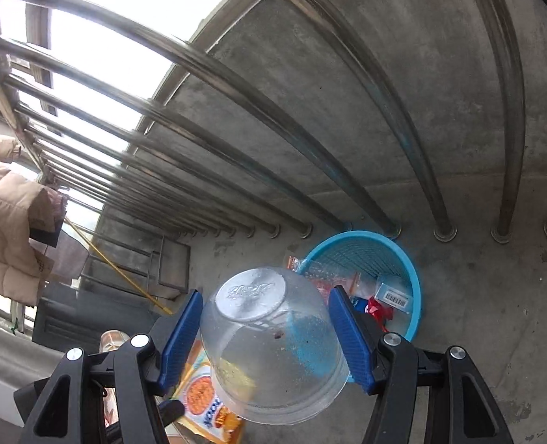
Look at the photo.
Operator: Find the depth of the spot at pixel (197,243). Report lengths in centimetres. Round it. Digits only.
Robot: 135
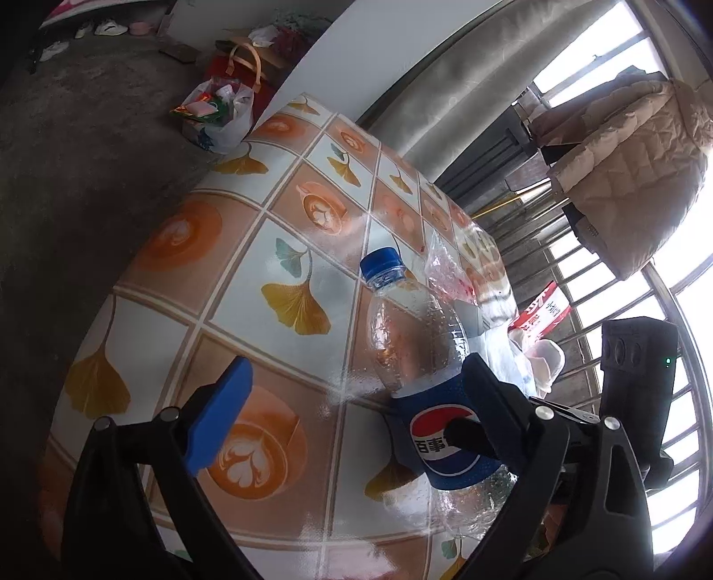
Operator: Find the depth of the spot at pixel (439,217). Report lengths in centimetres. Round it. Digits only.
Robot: 46
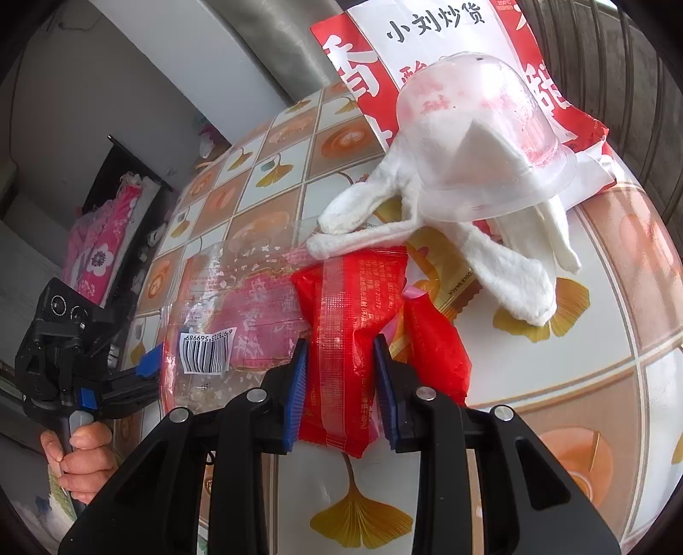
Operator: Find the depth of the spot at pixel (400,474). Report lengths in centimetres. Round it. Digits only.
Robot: 9
